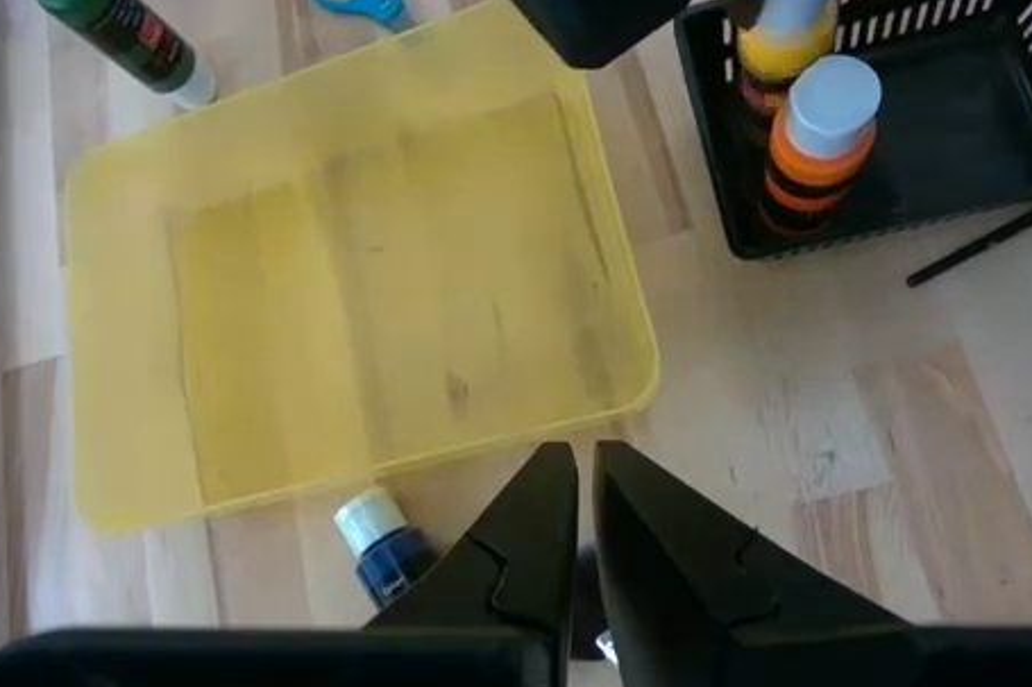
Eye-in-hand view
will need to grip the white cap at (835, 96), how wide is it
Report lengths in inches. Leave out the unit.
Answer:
1.1
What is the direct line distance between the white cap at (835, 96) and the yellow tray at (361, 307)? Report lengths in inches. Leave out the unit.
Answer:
9.3
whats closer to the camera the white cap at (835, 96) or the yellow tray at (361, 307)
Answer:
white cap
